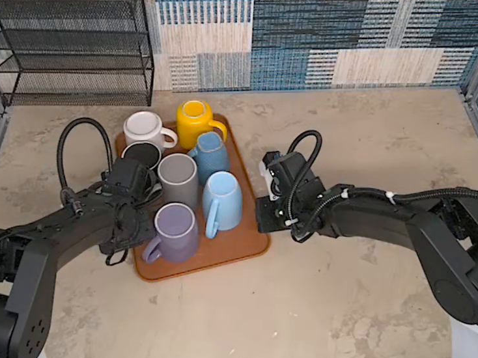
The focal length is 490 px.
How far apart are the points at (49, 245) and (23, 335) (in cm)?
8.7
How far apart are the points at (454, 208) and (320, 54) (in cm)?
67.6
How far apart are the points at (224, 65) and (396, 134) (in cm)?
43.9
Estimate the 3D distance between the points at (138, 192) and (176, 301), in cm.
22.9
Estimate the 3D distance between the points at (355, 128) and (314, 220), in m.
0.48
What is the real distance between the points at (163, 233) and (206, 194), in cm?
11.4
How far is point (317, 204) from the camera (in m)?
0.73
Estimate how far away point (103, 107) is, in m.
1.22
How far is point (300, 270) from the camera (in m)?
0.94
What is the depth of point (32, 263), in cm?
49.4
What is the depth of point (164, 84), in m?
1.25
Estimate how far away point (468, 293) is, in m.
0.52
